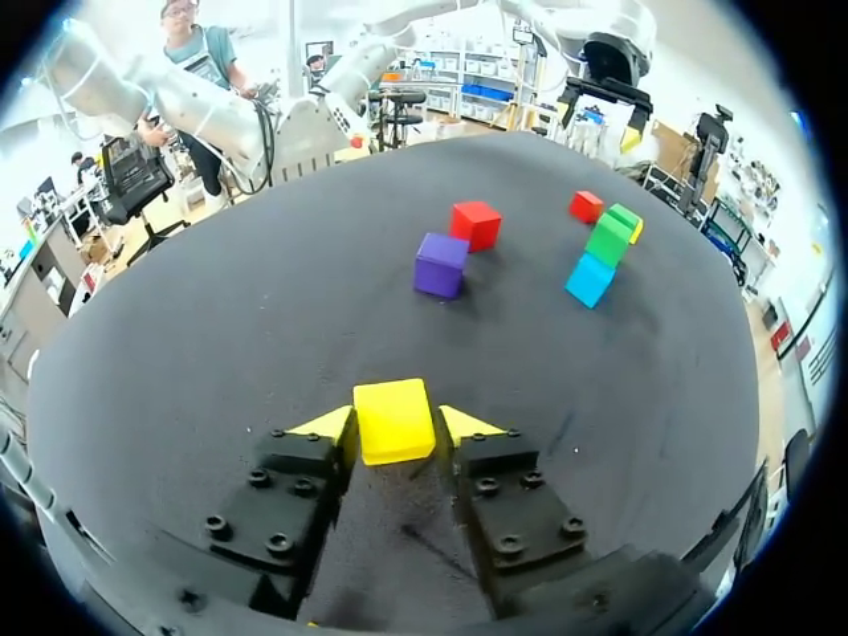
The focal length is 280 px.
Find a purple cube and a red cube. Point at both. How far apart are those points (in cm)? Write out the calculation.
Purple cube: at (440, 261), depth ≈ 16.7 cm
Red cube: at (475, 224), depth ≈ 20.2 cm
Gap across the image ≈ 4.7 cm
Depth gap = 20.2 - 16.7 = 3.5 cm
Distance = √(gap across the image² + depth gap²) = √(4.7² + 3.5²) = 5.9 cm
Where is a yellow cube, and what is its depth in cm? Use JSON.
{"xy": [392, 410], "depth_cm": 10.5}
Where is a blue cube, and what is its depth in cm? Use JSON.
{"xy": [590, 278], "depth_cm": 18.3}
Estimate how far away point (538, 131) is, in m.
2.875
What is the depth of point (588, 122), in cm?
170.8
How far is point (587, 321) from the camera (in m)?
0.179
